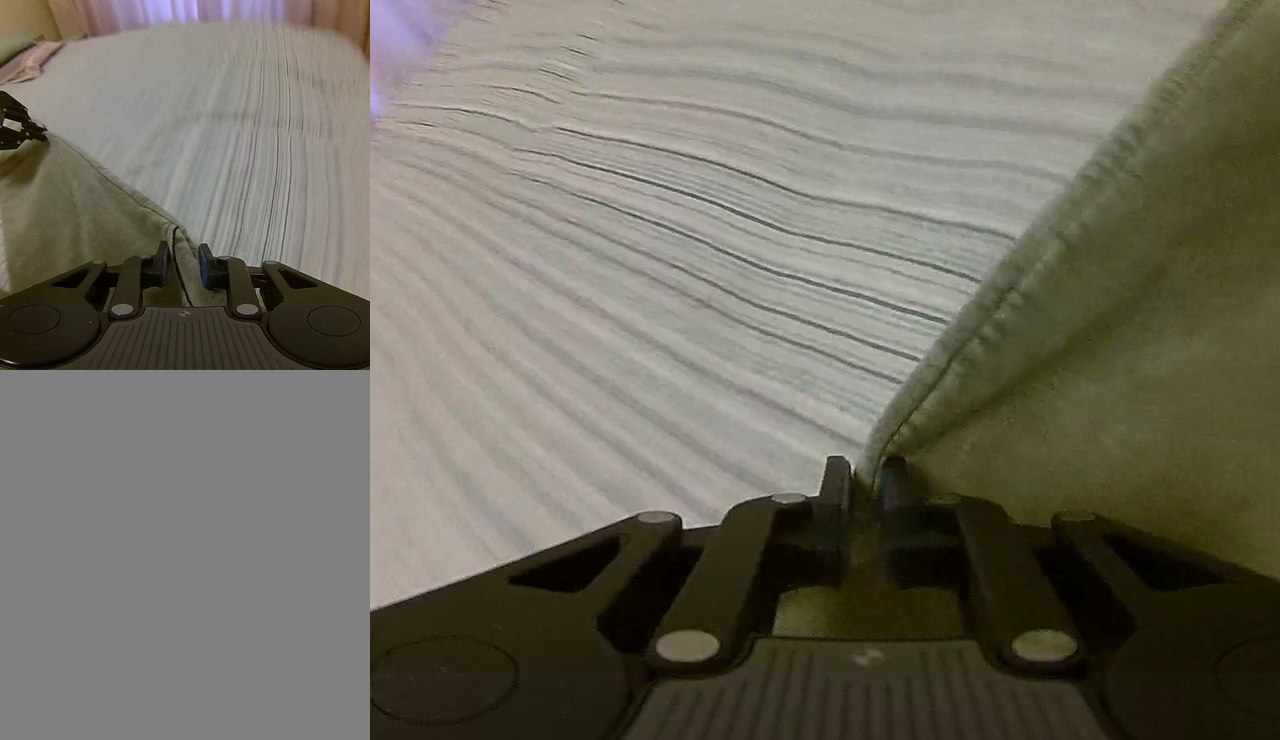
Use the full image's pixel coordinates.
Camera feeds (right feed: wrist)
How far away from the viewer does the spot at pixel (597, 557) sit? Tell me briefly.

In camera coordinates, the spot at pixel (597, 557) has a depth of 8.9 cm.

How far away does the spot at pixel (845, 444) sit from the point where this was shot? Tell me briefly.

The distance from the camera to the spot at pixel (845, 444) is 18.7 cm.

Check whether the distance from the camera to the spot at pixel (417, 390) exceeds 70 cm. Return a boolean.

False

